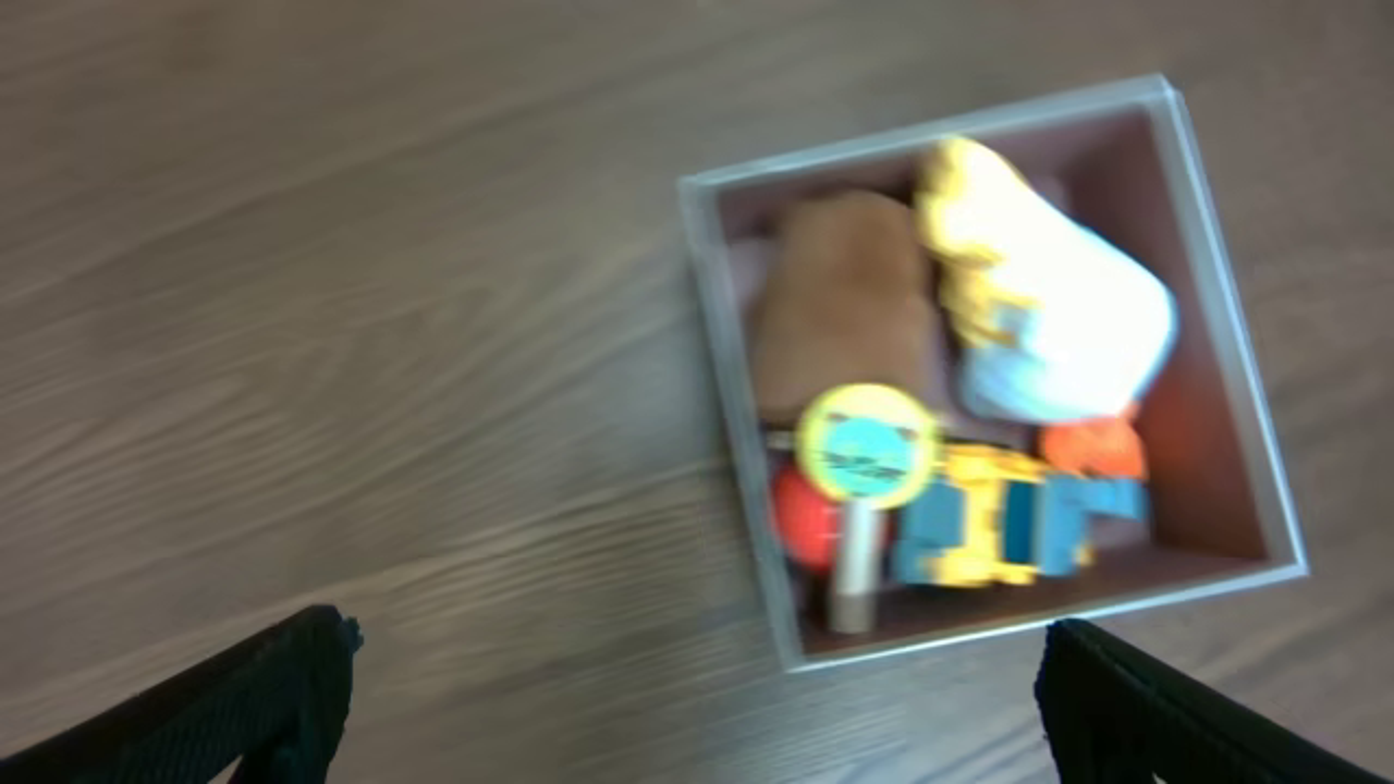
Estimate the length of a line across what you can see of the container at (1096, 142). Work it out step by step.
Physical span: about 19.8 cm
Edges: (729, 432), (1242, 322)
Span in pixels = sqrt((1242 - 729)^2 + (432 - 322)^2) = 525 px
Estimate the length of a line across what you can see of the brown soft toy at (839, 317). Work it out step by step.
Physical span: about 7.6 cm
Edges: (832, 197), (844, 384)
Span in pixels = sqrt((844 - 832)^2 + (384 - 197)^2) = 187 px
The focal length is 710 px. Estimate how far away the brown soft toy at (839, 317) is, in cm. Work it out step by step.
Depth = focal length * physical span / span in pixels = 710 * 7.6 / 187 = 28.9 cm
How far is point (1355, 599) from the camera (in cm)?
33.8
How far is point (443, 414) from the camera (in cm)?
36.4
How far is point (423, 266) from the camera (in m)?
0.371
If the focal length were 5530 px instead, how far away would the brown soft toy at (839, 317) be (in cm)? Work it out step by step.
Depth = focal length * physical span / span in pixels = 5530 * 7.6 / 187 = 224.7 cm
